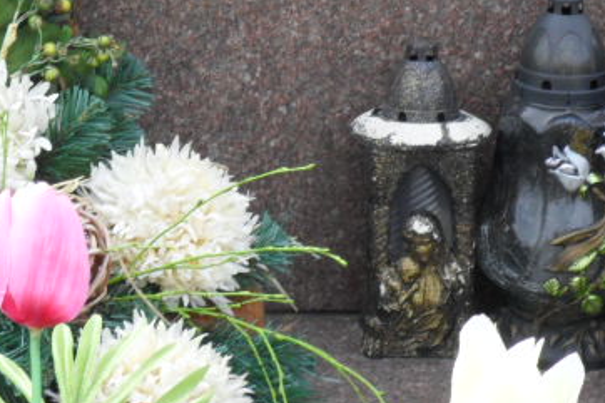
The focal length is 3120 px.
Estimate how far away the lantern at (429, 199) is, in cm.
251.7
